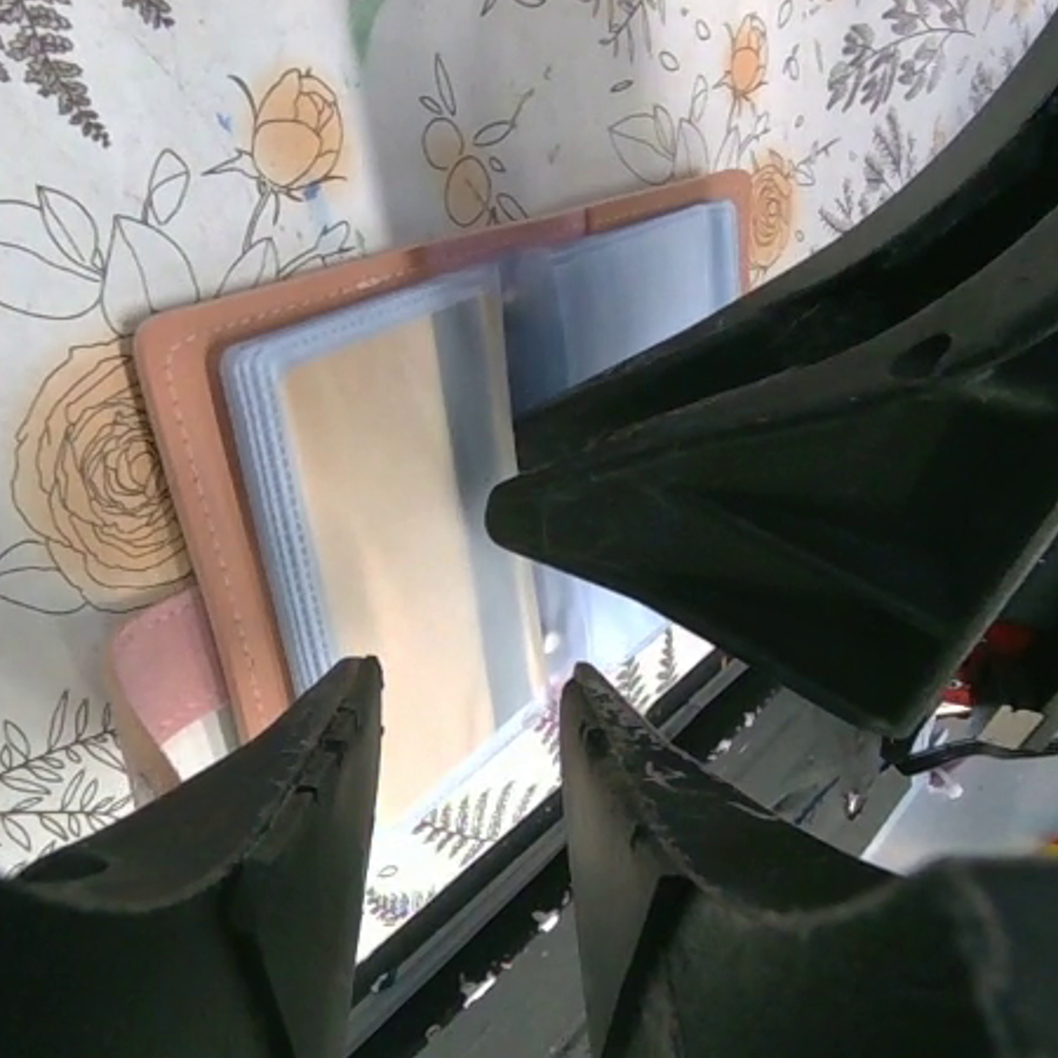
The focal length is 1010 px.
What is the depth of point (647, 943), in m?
0.068
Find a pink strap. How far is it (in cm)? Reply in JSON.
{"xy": [165, 657], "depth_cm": 15.6}
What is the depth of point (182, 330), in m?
0.146
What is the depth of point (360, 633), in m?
0.176
